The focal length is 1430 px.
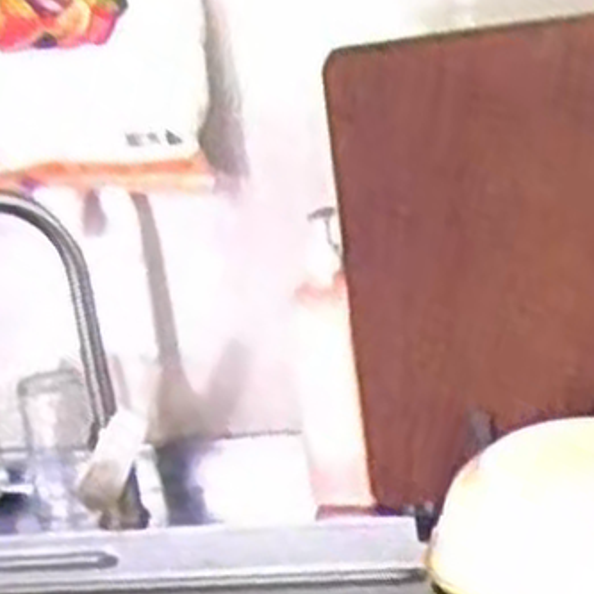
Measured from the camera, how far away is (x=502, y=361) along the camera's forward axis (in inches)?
47.92

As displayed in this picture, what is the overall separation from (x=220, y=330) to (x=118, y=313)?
10.8cm

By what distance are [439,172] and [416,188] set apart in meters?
0.024

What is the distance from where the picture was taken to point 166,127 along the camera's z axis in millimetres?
1396

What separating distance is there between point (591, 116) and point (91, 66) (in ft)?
1.579

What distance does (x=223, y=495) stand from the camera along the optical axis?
1492 mm

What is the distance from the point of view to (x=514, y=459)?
3.628 feet

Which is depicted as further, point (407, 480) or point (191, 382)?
point (191, 382)

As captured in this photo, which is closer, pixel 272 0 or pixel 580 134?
pixel 580 134

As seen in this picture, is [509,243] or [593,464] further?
[509,243]

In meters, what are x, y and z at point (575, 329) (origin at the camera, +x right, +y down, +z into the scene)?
(0.234, 0.027, 1.198)

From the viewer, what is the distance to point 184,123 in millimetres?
1411

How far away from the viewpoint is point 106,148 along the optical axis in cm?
138.3

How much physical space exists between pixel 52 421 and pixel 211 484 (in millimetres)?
173

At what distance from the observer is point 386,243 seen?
1222 millimetres

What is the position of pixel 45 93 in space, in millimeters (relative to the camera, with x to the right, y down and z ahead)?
(-235, -189, 1382)

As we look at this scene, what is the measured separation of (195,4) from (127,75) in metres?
0.097

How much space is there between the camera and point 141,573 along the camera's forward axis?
4.842 ft

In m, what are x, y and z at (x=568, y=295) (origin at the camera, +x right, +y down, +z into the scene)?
(0.227, -0.002, 1.198)

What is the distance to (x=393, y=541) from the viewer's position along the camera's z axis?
1.467 metres

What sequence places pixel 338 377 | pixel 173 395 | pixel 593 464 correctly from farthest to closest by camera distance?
1. pixel 173 395
2. pixel 338 377
3. pixel 593 464

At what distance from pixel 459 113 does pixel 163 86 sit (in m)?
0.329

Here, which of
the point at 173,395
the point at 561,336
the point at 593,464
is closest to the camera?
the point at 593,464
